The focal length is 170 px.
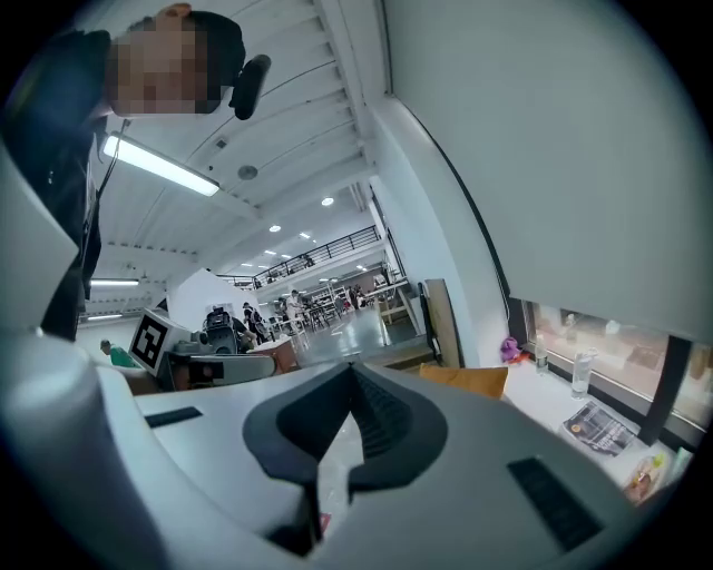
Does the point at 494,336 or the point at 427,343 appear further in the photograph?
the point at 427,343

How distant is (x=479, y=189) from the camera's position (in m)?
0.73

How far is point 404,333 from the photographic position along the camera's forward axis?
247.9cm

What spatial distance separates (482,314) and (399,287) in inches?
53.04

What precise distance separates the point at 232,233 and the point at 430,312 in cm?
342.7

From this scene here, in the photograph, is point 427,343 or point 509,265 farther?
point 427,343

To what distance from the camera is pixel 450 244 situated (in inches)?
36.17

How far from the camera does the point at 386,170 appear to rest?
1.70 m

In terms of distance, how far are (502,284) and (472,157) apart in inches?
29.66

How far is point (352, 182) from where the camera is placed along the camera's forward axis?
2.28 metres

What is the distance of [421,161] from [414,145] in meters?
0.16

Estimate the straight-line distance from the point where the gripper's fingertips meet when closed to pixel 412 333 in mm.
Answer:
2504

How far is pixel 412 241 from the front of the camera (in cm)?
183.2

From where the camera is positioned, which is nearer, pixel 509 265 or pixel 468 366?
pixel 509 265

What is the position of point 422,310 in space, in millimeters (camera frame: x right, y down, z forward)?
(893, 367, 2080)

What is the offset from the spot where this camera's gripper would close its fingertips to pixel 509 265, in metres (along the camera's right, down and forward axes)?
(0.866, -0.144, 0.624)

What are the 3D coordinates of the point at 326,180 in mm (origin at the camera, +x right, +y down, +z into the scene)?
(-397, -1477, 2222)

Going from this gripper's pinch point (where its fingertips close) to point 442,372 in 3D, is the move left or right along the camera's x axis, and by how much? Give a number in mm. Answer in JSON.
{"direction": "right", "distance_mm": 403}

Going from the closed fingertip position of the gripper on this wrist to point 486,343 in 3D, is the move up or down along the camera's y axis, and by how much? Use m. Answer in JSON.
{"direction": "down", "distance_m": 0.338}

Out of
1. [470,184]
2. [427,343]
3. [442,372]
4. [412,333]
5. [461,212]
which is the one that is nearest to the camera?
[442,372]

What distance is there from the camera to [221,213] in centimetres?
210.4

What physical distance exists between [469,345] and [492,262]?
0.60m

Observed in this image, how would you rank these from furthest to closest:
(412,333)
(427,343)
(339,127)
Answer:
(412,333), (427,343), (339,127)

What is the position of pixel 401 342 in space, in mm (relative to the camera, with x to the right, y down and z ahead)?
(653, 834, 2194)

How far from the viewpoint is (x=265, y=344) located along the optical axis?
92.77 inches

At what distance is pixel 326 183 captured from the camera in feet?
7.30

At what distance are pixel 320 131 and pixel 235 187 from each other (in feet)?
4.28
